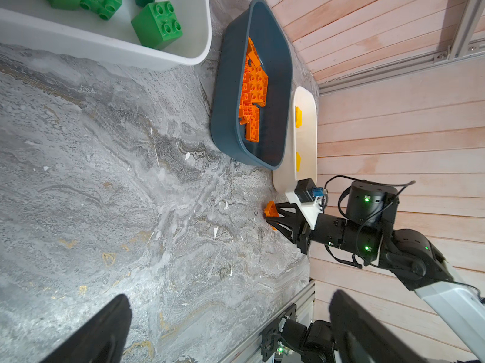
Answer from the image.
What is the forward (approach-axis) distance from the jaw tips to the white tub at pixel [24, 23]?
8.9 centimetres
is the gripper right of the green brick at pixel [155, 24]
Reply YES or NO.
YES
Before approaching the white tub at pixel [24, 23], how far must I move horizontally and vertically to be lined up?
left by 11.9 centimetres / up by 11.5 centimetres
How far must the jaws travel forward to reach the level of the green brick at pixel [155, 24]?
20.3 centimetres
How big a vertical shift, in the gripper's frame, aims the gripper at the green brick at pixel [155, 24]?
up by 13.5 centimetres
